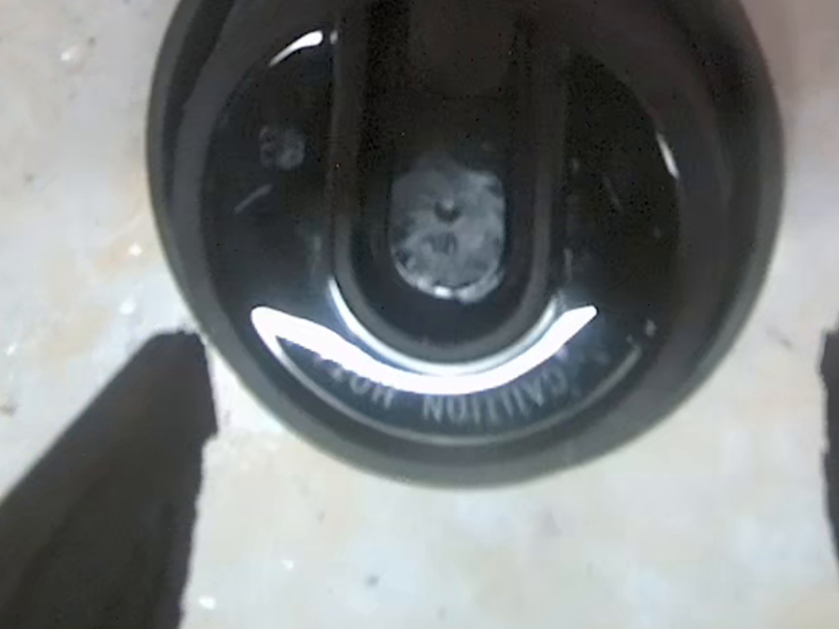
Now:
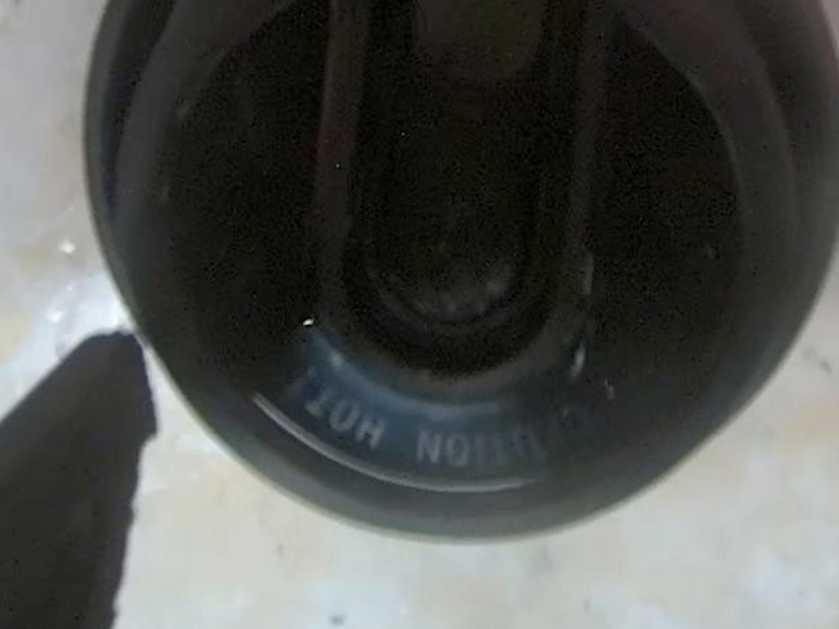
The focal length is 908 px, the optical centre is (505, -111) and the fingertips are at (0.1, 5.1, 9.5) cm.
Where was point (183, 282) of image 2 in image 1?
[228, 275]
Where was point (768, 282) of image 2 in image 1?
[712, 266]
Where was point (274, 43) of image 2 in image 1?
[291, 73]
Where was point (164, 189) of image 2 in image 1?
[209, 200]
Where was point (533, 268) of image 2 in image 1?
[514, 252]
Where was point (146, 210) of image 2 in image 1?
[196, 219]
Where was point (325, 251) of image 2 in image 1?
[339, 246]
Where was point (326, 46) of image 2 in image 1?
[333, 73]
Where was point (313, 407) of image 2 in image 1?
[336, 374]
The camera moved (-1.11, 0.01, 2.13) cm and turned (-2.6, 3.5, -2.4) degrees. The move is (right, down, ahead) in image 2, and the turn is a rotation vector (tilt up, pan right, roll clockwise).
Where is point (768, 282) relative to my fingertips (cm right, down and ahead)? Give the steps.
Same point in image 1: (712, 266)
Lens distortion: small
With the camera's turn undone = (712, 266) rotated by (2.6, -3.5, 2.4) degrees = (637, 222)
Disparity in x = 637 - 768 = -131 px
Pixels from centre = 637 - 505 = 132 px
Depth = (focal length × move right - pixels from centre × move ahead) / disparity = (908 × (-1.11) - 132 × 2.13) / (-131) = (-1007.88 - 281.16) / (-131) = -1289.04 / (-131) = 9.8 cm
Right of the camera ≈ 2.9 cm
Down from the camera ≈ 4.0 cm
From the fingertips = (right, down, depth) - fingertips = (2.9, 4.0, 9.8) - (0.1, 5.1, 9.5) = (2.8, -1.1, 0.3) cm
Between the fingers? maybe
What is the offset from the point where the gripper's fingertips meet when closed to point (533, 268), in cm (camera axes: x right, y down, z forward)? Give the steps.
Same point in image 1: (514, 252)
Lens distortion: small
With the camera's turn undone = (514, 252) rotated by (2.6, -3.5, 2.4) degrees = (445, 205)
Disparity in x = 445 - 533 = -88 px
Pixels from centre = 445 - 505 = -60 px
Depth = (focal length × move right - pixels from centre × move ahead) / disparity = (908 × (-1.11) - (-60) × 2.13) / (-88) = (-1007.88 - (-127.8)) / (-88) = -880.08 / (-88) = 10.0 cm
Right of the camera ≈ 0.3 cm
Down from the camera ≈ 3.9 cm
From the fingertips = (right, down, depth) - fingertips = (0.3, 3.9, 10.0) - (0.1, 5.1, 9.5) = (0.2, -1.2, 0.5) cm
Between the fingers? maybe
